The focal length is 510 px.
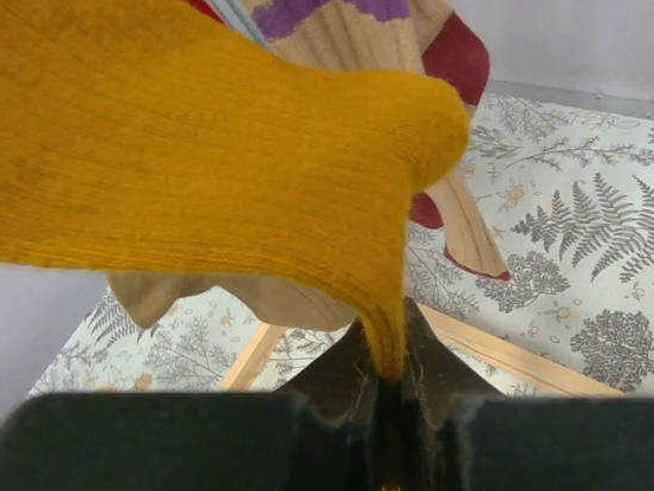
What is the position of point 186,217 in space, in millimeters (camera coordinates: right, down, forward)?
(-25, -5, 97)

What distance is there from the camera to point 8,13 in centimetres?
10.5

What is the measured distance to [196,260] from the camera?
0.094 metres

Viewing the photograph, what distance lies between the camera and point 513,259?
0.416m

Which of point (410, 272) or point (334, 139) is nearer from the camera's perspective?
point (334, 139)

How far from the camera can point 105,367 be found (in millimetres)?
592

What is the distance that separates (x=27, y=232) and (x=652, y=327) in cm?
37.9

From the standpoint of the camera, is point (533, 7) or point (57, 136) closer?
point (57, 136)

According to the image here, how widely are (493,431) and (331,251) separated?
0.216ft

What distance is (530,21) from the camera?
1.457 ft

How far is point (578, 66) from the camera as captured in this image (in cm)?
45.5

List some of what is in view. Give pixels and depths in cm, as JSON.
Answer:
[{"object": "mustard yellow sock", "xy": [185, 146], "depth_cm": 10.7}]

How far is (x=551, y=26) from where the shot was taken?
17.13 inches

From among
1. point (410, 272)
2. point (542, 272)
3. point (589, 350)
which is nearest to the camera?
point (589, 350)

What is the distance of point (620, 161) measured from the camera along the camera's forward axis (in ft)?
1.347

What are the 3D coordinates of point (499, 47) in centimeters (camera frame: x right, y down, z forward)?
(17.4, -19.9, 49.5)

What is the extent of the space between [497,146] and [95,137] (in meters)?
0.437

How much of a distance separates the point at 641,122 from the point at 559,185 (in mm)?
92
